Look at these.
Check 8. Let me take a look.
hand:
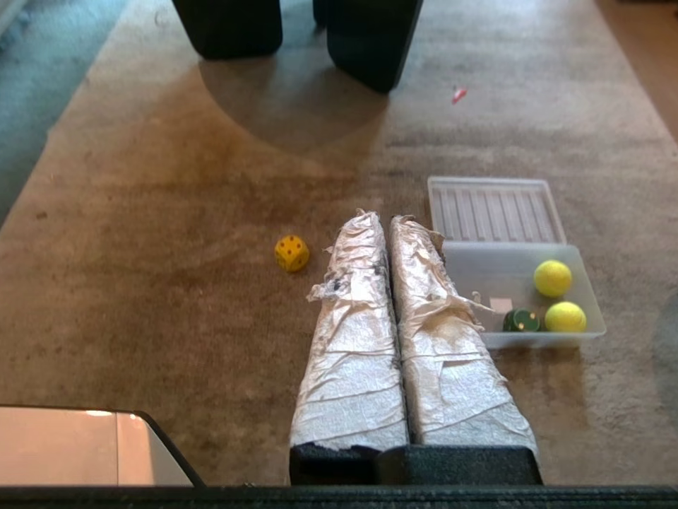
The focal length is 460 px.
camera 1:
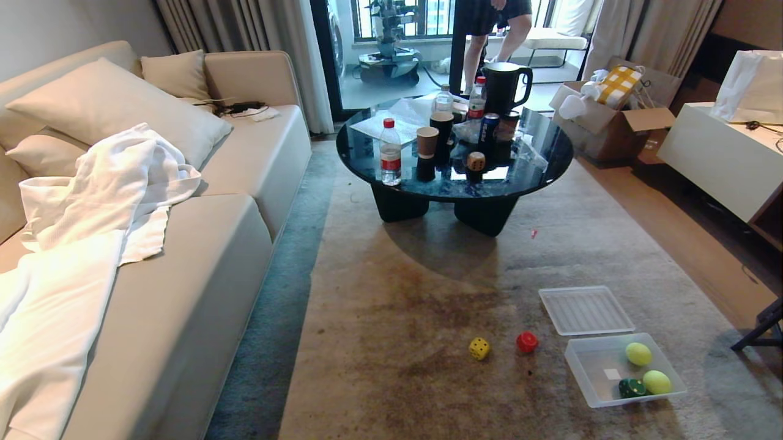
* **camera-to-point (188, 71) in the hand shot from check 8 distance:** 123.6cm
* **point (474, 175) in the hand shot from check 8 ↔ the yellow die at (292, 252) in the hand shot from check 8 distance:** 46.9cm
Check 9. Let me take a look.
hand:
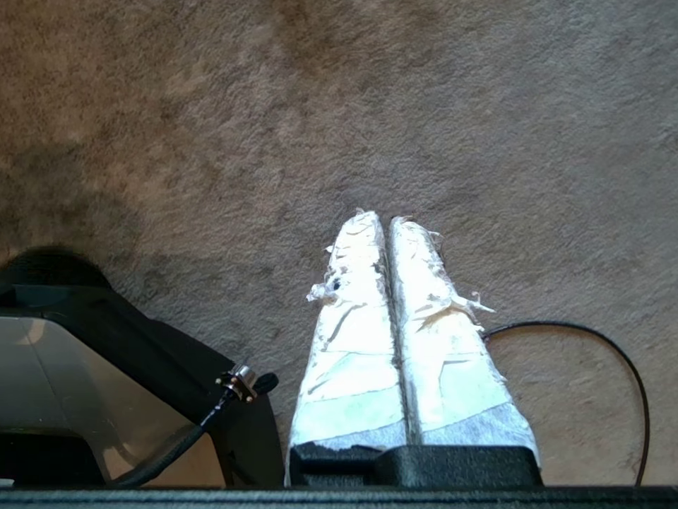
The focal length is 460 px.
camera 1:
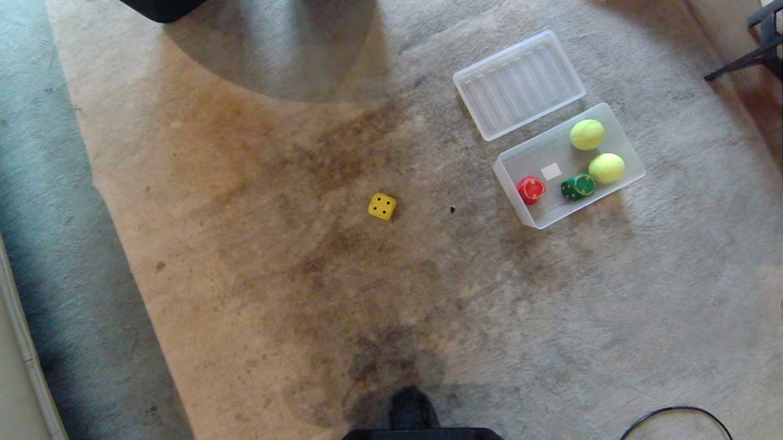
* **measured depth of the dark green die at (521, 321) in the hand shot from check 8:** 76.5cm
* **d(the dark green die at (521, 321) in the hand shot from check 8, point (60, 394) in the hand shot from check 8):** 77.5cm
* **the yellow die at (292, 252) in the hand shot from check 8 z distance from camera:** 84.5cm
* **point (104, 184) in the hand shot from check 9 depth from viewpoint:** 55.5cm
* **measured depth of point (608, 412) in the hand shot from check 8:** 73.8cm
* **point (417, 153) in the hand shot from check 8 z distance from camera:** 106.5cm
